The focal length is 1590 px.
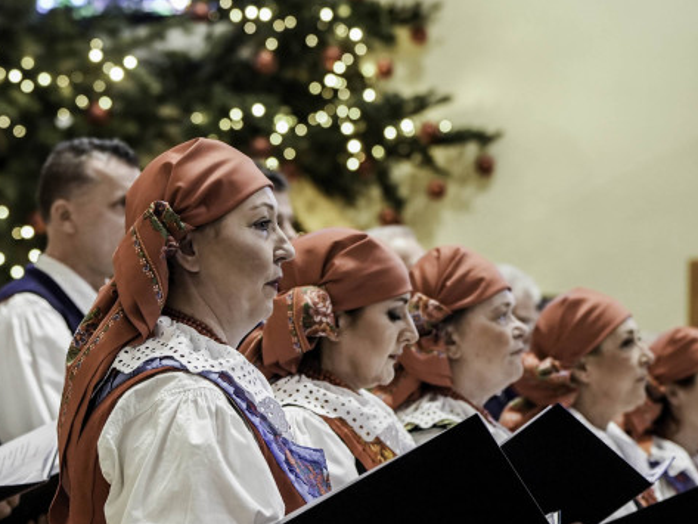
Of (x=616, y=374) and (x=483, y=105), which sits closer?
(x=616, y=374)

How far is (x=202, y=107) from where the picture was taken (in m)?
7.35

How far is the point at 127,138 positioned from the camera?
731 centimetres

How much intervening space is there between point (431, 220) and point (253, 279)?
5.62 m

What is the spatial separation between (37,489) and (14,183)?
4.31m

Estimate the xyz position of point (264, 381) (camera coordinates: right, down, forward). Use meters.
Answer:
(-0.12, 0.17, 2.26)

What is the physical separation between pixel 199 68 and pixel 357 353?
495cm

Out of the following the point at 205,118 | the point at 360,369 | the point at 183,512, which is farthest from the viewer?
the point at 205,118

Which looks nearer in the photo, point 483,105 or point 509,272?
point 509,272

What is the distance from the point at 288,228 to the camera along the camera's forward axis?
3450mm

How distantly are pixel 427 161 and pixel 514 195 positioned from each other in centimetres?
51

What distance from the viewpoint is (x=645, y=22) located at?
775cm

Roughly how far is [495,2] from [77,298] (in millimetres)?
4505

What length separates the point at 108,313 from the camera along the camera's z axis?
223 centimetres

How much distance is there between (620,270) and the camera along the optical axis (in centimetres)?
769

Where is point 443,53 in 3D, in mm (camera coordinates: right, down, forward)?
(469, -1033, 7889)

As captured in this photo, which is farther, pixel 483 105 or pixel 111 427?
pixel 483 105

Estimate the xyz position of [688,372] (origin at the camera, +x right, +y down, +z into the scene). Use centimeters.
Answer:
(94, 31, 444)

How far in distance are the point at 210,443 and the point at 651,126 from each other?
6.03 m

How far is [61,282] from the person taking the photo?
150 inches

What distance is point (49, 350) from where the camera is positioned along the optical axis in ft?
12.1

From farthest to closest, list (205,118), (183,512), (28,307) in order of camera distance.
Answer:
(205,118), (28,307), (183,512)

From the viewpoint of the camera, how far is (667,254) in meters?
7.66
